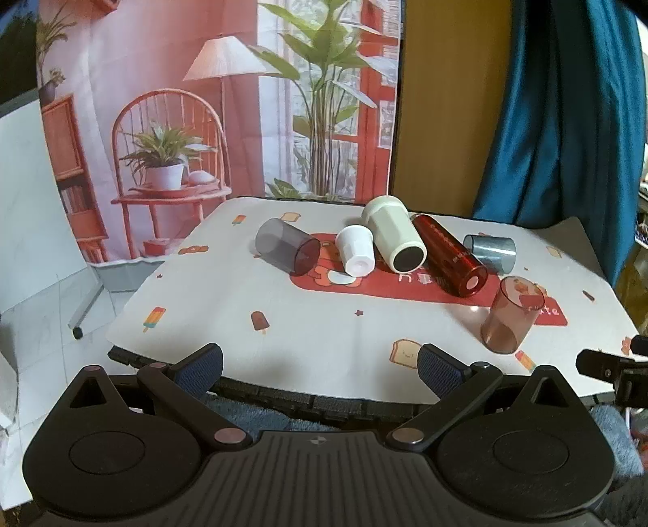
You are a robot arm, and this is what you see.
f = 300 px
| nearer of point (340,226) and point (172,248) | point (340,226) |
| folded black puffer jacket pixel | not visible |
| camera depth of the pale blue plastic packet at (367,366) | not found |
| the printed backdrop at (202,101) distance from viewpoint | 0.70 m |
